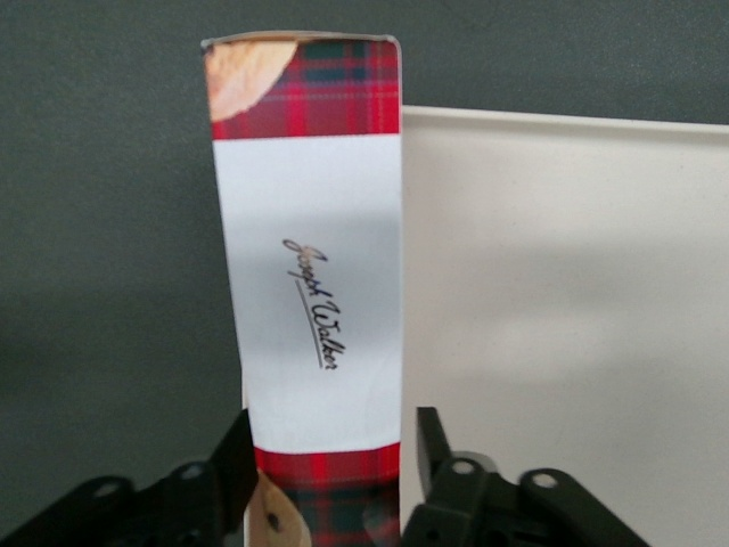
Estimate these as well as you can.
<question>How far away does the surface at [114, 359] sit from the point where this was shot? Report lengths in cm. No need to be exact. Spell it out.</question>
<answer>twenty-two centimetres</answer>
<question>For this image, determine the depth of the surface at [551, 266]. Report lengths in cm. No need to be exact. Spell it out.</question>
<answer>twenty-two centimetres</answer>
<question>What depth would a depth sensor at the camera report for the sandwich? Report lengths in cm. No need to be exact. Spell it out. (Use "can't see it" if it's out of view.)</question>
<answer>can't see it</answer>
